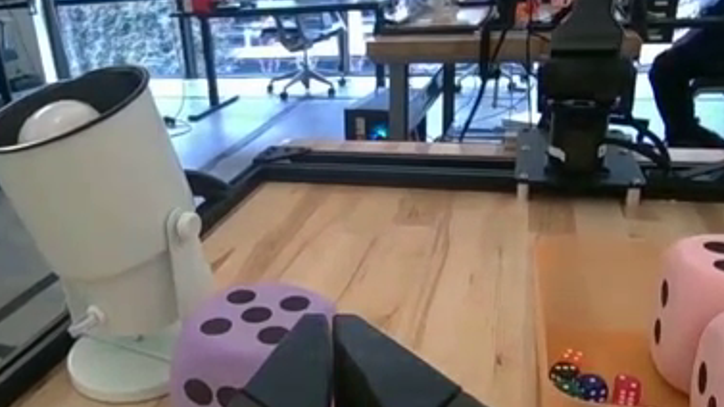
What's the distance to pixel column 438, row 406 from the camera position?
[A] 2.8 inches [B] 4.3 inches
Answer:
[A] 2.8 inches
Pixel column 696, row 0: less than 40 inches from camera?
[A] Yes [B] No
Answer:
[B] No
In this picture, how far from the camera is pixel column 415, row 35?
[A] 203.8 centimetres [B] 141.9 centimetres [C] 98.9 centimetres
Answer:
[A] 203.8 centimetres
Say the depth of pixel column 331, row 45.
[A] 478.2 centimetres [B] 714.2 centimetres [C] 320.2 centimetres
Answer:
[A] 478.2 centimetres
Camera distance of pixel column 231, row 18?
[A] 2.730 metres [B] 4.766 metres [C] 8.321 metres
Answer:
[B] 4.766 metres
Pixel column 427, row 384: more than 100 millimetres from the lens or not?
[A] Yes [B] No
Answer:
[B] No
